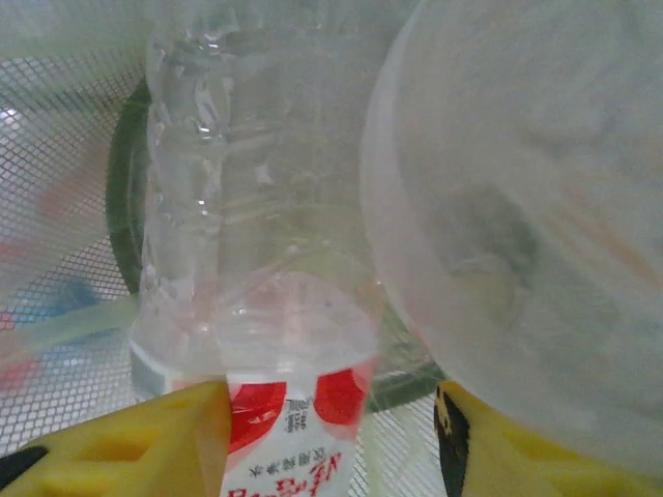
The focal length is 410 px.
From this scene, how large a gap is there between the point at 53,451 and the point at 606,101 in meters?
0.228

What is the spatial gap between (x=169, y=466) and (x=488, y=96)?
19.0 cm

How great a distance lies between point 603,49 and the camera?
176mm

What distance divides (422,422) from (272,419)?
0.174 meters

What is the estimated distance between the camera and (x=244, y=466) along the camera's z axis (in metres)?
0.102

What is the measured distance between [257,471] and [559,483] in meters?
0.073

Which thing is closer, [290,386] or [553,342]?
[290,386]

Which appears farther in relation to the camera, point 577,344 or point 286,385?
point 577,344

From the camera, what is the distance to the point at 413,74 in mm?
189

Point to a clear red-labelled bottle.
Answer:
(260,260)

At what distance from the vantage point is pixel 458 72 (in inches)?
7.30

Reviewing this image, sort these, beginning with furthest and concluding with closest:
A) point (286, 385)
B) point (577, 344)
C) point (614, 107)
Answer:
point (577, 344) → point (614, 107) → point (286, 385)

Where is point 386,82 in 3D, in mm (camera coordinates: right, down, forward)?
(28, -79, 192)

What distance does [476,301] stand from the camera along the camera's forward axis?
0.684ft

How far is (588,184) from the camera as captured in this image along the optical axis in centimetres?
19.2

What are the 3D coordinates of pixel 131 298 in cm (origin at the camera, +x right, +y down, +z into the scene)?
(-11.6, 2.9, 23.9)

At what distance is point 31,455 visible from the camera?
0.062m

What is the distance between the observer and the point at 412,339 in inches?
8.93
